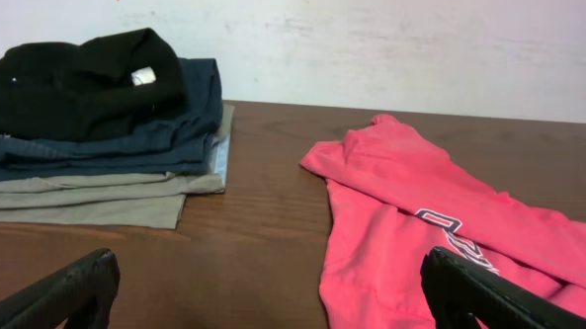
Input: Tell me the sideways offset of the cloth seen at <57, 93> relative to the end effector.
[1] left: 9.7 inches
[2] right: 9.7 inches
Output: 1
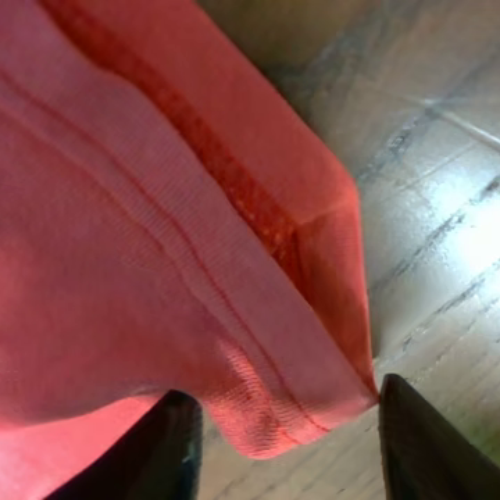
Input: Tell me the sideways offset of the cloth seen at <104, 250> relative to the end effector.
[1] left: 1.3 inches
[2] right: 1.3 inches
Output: 1
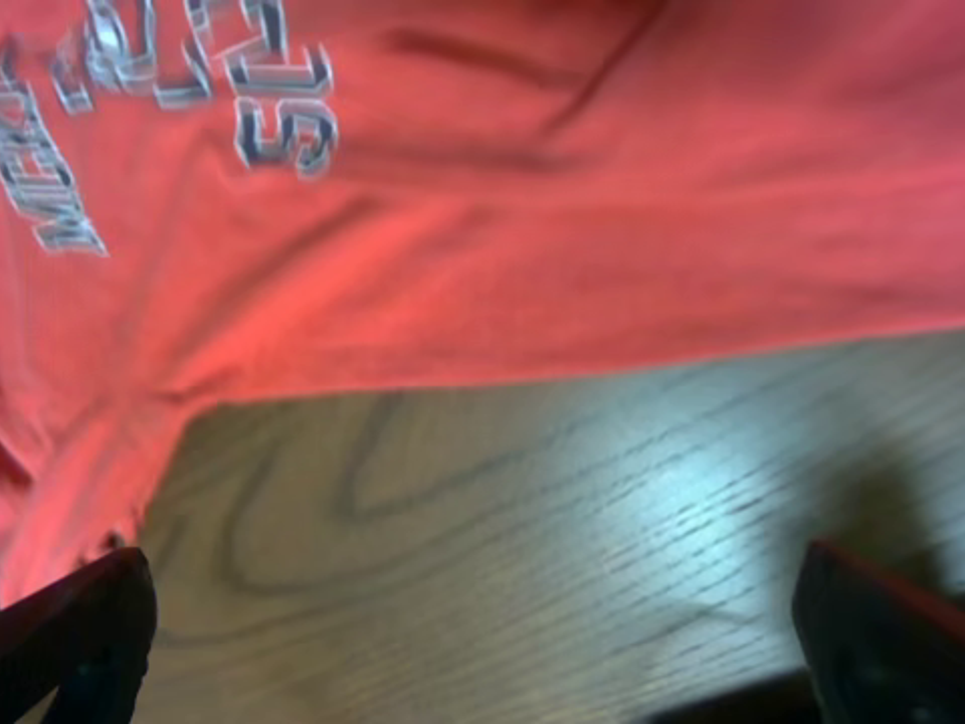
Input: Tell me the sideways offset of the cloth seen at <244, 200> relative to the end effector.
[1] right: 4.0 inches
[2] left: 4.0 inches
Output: 2
